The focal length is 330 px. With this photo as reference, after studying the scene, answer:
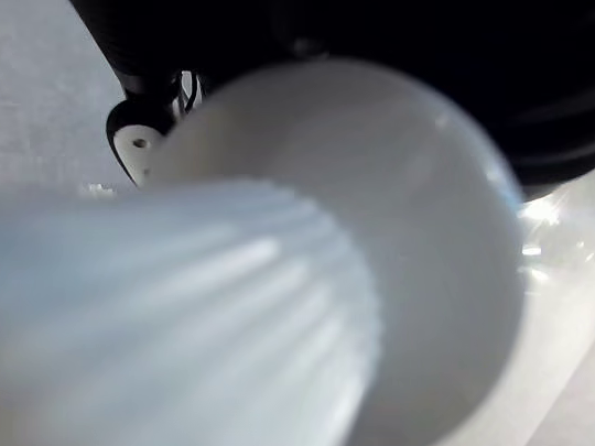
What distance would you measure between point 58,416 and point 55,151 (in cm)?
37.8

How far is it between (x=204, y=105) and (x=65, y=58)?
38.6 cm

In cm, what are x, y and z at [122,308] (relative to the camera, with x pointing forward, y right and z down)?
(6.1, -3.2, 1.6)

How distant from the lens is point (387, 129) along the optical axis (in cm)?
5.8

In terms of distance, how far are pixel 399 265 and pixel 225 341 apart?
3.6 cm

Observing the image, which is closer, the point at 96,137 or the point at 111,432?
the point at 111,432

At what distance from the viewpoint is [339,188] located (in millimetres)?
62

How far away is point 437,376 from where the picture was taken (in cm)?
6.2

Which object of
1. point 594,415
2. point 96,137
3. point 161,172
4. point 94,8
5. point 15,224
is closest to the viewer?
point 94,8

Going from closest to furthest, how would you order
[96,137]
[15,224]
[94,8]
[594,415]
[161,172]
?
1. [94,8]
2. [161,172]
3. [15,224]
4. [96,137]
5. [594,415]

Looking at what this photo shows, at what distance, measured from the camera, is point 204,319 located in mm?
63

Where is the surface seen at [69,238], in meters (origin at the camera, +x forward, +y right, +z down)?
(0.067, -0.045, 0.003)

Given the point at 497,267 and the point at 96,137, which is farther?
the point at 96,137

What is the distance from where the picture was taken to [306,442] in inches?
2.50

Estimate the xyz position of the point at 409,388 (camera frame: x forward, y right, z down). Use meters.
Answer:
(0.063, 0.022, 0.032)

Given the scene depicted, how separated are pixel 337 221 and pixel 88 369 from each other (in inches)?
1.99

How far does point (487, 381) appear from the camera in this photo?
62mm

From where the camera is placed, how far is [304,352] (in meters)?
0.065

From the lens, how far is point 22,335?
0.058 m

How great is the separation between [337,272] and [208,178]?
1.26 inches

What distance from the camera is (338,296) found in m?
0.064

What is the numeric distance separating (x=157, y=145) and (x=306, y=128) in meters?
0.042

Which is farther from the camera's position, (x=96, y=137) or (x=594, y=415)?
(x=594, y=415)
